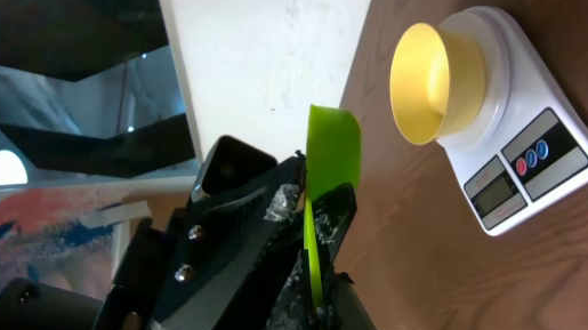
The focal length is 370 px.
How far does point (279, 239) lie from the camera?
13.4cm

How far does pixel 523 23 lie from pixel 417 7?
21.1 cm

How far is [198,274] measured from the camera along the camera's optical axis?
0.463 ft

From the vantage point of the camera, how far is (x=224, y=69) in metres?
0.774

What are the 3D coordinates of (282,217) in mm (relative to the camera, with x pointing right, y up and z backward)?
(-4, -18, -128)

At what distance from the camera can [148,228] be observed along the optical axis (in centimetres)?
18.2

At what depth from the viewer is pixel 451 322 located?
0.489 m

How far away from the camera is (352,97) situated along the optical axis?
81.9 cm

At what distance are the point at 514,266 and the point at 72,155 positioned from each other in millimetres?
1145

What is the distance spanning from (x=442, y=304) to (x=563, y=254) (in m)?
0.236

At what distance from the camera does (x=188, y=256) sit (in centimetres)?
15.3

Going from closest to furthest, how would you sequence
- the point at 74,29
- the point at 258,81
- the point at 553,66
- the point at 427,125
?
the point at 553,66 → the point at 427,125 → the point at 258,81 → the point at 74,29

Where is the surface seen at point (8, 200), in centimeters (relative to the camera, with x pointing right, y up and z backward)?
(-82.4, -10.3, -109.1)

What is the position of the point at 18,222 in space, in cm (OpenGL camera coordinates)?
(-77.9, -16.2, -106.8)

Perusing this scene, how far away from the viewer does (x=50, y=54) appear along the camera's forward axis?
93.8 cm

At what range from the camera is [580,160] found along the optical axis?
0.880 feet

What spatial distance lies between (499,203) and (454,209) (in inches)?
4.19

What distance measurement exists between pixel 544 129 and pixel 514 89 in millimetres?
46

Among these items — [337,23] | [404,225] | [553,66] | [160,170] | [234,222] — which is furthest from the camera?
[160,170]

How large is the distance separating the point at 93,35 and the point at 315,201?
0.980 metres

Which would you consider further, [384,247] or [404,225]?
[384,247]

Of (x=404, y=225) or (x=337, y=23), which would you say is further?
(x=337, y=23)
